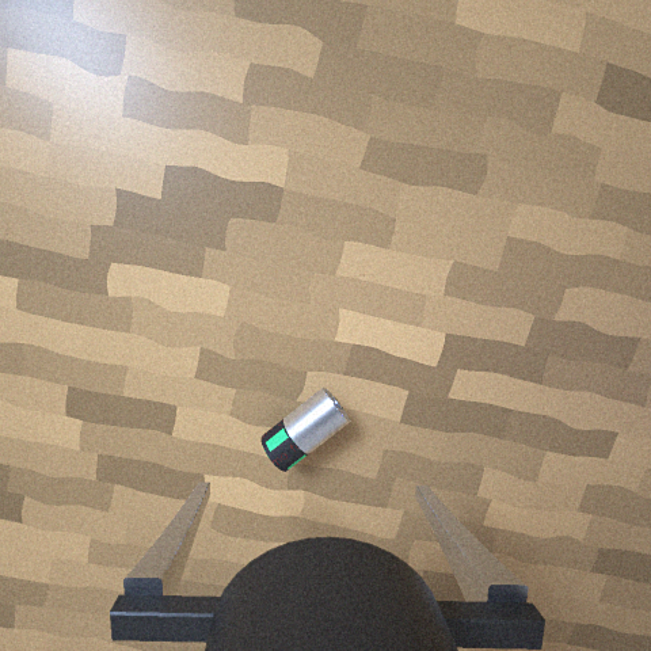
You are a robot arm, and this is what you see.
In the photo, pixel (191, 482) is found to the left of the gripper.
The left/right displacement of pixel (530, 57) relative to the tool tip is 5 inches right.
The forward distance from the fingertips along the gripper's axis to pixel (191, 482) is 3 inches.
Relative to where the jaws point in the wrist view, pixel (530, 57) is 9 inches up.
